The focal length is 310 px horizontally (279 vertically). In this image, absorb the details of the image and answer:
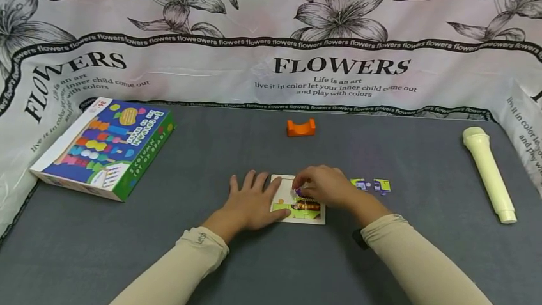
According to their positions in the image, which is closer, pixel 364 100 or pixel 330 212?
pixel 330 212

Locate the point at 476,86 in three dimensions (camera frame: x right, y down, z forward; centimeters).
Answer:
(50.4, -17.8, 73.2)

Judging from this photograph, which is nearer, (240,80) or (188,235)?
(188,235)

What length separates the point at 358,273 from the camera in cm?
52.1

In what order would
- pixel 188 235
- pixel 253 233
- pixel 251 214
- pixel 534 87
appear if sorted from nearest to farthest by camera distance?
1. pixel 188 235
2. pixel 251 214
3. pixel 253 233
4. pixel 534 87

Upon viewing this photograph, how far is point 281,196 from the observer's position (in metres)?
0.61

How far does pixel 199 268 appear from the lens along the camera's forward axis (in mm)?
406

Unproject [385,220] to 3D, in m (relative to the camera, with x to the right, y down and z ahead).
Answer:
(0.164, 0.108, 0.441)

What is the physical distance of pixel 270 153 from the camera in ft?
2.26

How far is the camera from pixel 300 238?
562 millimetres

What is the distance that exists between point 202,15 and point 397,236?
0.54 m

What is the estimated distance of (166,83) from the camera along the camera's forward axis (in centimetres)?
72.8

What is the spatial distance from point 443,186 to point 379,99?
273mm

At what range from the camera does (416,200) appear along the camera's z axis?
0.60 metres

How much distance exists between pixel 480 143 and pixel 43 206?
2.893 ft

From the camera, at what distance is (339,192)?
503mm

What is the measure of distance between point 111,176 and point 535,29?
2.895 feet

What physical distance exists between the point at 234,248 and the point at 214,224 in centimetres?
10.4

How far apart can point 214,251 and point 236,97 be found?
0.45 m

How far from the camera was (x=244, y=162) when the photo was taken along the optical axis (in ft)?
2.19

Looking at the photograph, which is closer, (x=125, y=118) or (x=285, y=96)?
(x=125, y=118)

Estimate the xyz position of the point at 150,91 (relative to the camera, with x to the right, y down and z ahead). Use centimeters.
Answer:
(-28.6, -16.2, 75.0)

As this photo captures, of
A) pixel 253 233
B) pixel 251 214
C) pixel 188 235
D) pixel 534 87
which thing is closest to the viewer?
pixel 188 235
